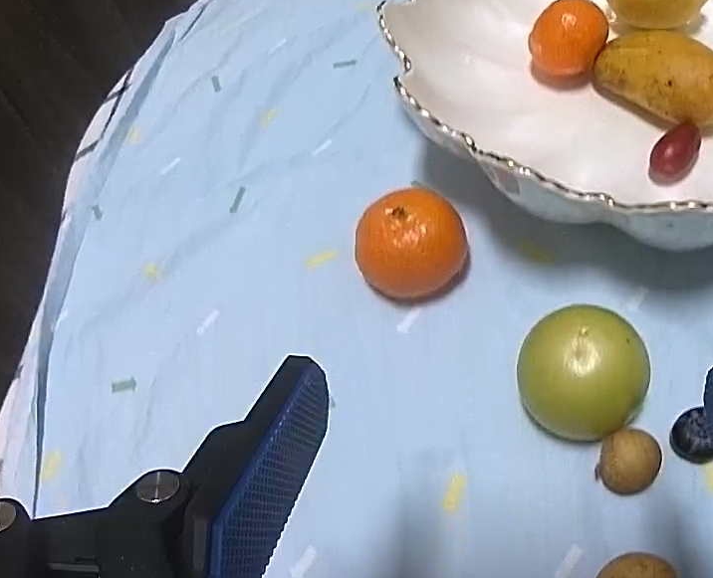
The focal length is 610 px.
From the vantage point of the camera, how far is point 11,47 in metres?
0.713

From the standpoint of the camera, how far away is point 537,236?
0.874 ft

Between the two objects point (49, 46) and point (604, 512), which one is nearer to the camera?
point (604, 512)

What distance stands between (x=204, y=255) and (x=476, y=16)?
0.201 meters

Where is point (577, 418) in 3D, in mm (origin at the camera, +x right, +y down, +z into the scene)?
(72, 45, 194)

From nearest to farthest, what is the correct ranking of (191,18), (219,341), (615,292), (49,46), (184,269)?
(615,292), (219,341), (184,269), (191,18), (49,46)

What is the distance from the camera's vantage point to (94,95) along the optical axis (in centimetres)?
78.5

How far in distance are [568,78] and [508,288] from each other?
132 millimetres

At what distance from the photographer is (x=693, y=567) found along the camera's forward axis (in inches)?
6.93

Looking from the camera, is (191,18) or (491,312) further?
(191,18)

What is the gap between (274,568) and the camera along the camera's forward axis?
22.0 centimetres

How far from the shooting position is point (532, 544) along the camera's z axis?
19.9cm

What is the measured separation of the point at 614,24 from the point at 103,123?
35.6 centimetres

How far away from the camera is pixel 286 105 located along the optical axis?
0.357 m

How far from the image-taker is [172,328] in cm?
29.0

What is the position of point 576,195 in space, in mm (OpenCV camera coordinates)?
(76, -32, 201)

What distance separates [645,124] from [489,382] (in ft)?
0.507

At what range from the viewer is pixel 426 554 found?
0.209m

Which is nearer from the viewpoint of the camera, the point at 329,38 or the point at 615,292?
the point at 615,292

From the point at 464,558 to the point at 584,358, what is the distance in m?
0.085

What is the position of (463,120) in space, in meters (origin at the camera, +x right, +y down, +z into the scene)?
(0.050, -0.080, 0.280)

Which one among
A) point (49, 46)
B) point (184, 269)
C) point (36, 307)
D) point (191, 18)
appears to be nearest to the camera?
point (184, 269)

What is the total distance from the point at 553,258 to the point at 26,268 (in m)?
0.848
